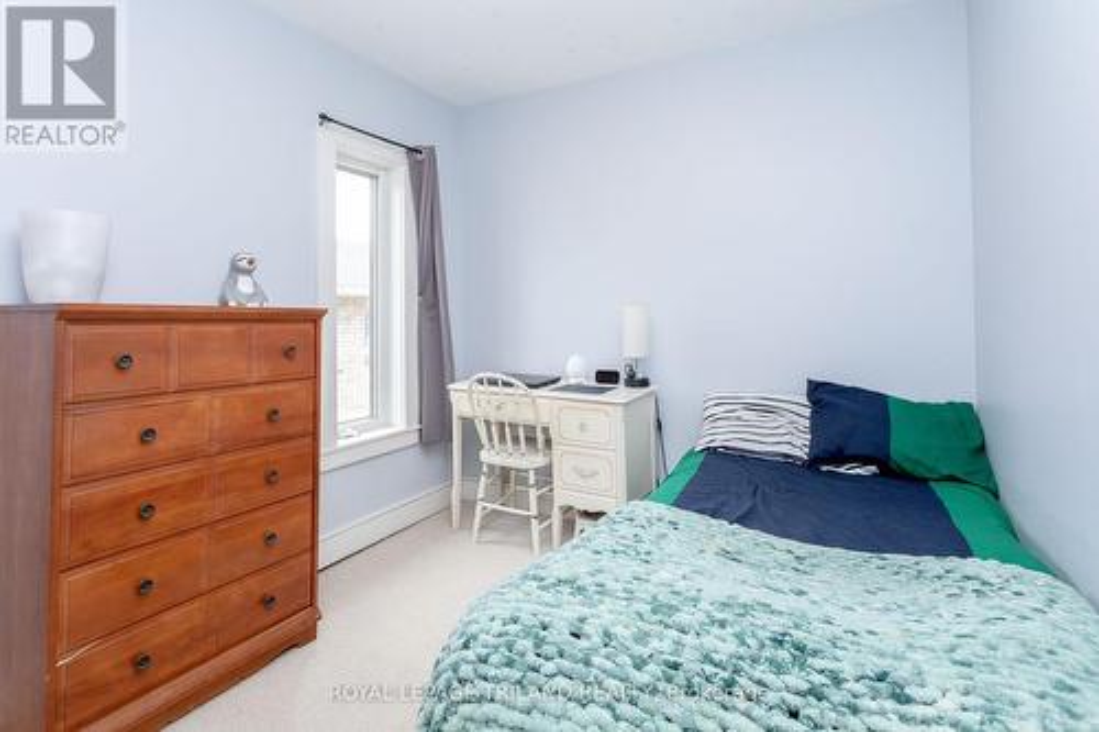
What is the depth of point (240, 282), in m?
2.133
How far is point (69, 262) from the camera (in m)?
1.635
